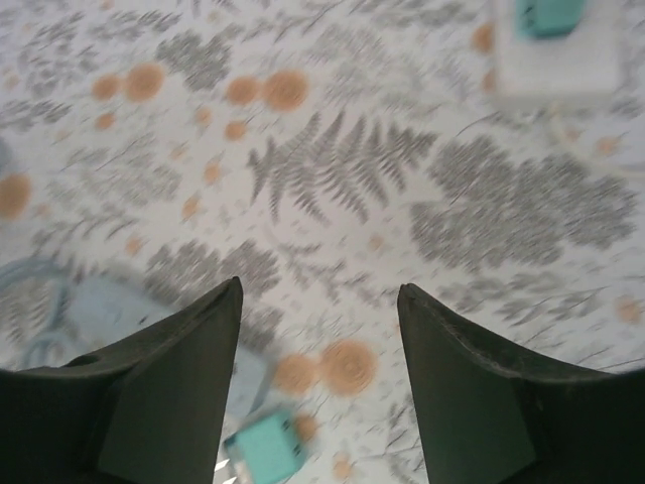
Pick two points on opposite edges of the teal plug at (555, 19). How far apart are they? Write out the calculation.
Actual span: about 4.5 cm
Opposite edges: (518, 19), (581, 19)
Span in pixels = 581 - 518 = 63 px
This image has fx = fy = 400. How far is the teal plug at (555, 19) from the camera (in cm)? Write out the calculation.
Distance = focal length * actual span / span in pixels = 400 * 4.5 / 63 = 28.6 cm
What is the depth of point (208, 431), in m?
0.108
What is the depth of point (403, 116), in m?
0.323
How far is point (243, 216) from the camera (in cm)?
33.4
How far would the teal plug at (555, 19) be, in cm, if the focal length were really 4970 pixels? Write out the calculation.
Distance = focal length * actual span / span in pixels = 4970 * 4.5 / 63 = 355.0 cm
